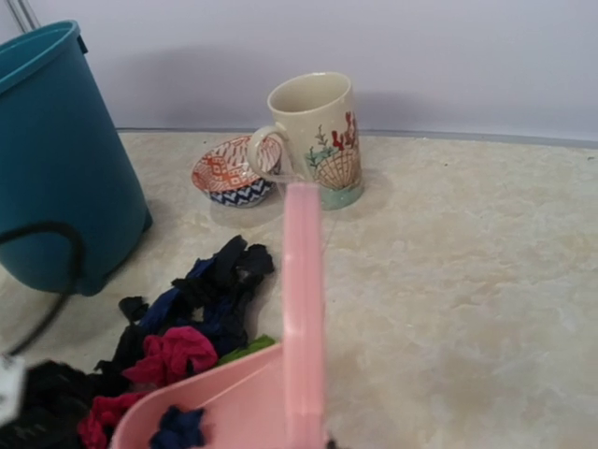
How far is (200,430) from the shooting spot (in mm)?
292

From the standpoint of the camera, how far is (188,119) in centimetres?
83.6

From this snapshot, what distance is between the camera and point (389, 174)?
58.7 centimetres

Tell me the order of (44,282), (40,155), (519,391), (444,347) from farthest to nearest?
(44,282) > (40,155) > (444,347) > (519,391)

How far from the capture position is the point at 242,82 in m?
0.73

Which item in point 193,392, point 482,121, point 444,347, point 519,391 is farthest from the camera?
point 482,121

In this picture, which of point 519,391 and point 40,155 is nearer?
point 519,391

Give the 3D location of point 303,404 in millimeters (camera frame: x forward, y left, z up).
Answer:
(112, -2, -44)

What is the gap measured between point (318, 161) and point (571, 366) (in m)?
0.32

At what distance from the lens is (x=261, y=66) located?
0.70 meters

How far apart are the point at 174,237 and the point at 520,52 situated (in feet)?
1.60

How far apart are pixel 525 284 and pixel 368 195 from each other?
0.22 m

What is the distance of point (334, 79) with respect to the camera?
0.52 m

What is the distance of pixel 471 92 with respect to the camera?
588 millimetres

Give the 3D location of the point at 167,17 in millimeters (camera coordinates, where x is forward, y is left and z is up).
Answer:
(698, 198, 325)

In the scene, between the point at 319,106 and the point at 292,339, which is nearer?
the point at 292,339

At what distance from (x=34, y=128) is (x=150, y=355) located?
243 mm

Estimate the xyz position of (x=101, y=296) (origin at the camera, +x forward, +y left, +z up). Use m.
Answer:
(0.548, 0.233, -0.087)

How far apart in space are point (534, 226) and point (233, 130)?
49.7cm

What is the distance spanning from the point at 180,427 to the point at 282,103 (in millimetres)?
361

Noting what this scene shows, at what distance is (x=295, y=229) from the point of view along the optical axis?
0.14 meters

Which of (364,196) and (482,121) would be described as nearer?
(364,196)

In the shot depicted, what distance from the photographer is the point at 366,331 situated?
42.4 centimetres
